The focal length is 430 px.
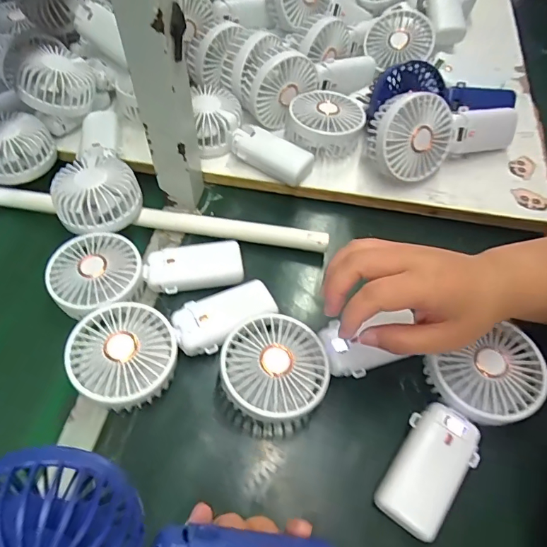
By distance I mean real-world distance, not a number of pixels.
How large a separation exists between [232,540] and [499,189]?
1.492ft

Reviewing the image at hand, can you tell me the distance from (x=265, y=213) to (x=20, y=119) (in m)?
0.299

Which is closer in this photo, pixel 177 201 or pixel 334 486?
pixel 334 486

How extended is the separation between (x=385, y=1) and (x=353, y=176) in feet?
1.018

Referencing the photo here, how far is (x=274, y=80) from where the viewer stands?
0.481 metres

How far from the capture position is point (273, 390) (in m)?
0.331

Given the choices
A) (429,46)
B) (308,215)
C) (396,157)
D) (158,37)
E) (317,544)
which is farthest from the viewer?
(429,46)

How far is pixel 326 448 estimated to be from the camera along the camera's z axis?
35.3 cm

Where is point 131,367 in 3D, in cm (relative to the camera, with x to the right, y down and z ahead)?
(-11.4, 7.6, 33.5)

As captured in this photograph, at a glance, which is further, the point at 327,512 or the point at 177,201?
the point at 177,201

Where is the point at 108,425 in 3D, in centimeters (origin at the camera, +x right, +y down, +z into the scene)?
(-13.9, 12.7, 34.7)

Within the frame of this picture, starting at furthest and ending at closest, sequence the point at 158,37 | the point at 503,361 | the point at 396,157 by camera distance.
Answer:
the point at 396,157 > the point at 503,361 > the point at 158,37

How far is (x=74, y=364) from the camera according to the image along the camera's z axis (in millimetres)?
330

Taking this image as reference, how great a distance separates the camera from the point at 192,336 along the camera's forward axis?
369 mm

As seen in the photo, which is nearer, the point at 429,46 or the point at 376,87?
the point at 376,87

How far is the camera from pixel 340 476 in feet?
1.123

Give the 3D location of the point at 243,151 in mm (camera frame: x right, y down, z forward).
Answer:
(-34, -136, 476)

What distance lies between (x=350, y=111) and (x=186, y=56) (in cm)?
21.3

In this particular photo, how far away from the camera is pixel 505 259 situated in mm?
322

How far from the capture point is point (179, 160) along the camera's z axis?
42.1 centimetres

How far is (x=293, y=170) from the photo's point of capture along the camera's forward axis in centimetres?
47.2

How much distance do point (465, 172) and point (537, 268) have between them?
0.217 m

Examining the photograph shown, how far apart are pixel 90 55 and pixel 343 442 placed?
542 mm
